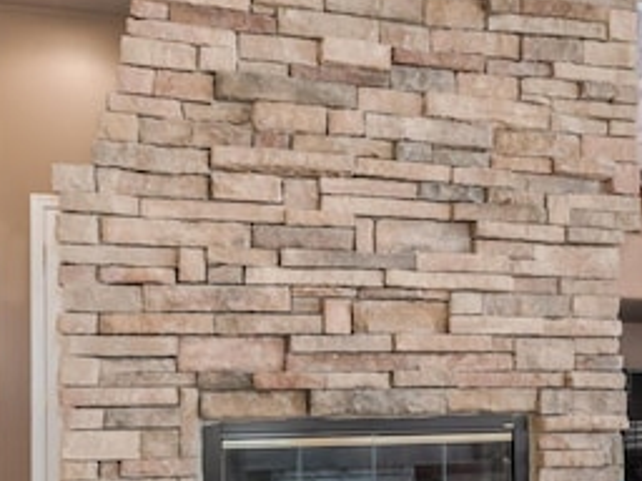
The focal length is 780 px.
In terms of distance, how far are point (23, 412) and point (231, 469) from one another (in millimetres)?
1929

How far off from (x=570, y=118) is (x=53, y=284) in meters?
2.45

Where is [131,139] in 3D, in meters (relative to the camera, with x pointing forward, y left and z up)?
(2.14, 0.49, 0.26)

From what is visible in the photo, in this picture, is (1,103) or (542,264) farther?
(1,103)

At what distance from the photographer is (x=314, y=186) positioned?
221 centimetres

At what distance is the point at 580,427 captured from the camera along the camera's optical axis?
2.22m

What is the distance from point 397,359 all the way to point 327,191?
1.67 feet

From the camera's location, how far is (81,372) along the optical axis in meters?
2.02

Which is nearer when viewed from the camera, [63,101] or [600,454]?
[600,454]

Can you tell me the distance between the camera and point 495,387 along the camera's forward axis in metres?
2.20

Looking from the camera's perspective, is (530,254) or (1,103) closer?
(530,254)

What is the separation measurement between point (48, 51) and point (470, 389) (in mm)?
2628

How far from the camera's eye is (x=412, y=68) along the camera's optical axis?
2313mm

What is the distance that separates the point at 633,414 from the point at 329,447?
3.47ft

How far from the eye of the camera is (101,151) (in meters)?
2.13

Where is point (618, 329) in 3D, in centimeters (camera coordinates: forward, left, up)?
(229, -90, -27)

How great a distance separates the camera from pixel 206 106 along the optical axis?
2.20 metres

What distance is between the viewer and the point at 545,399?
7.27ft

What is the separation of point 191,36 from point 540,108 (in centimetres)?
103

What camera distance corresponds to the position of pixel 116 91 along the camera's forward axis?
7.10 feet

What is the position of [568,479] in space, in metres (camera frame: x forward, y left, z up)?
(2.20, -0.73, -0.71)
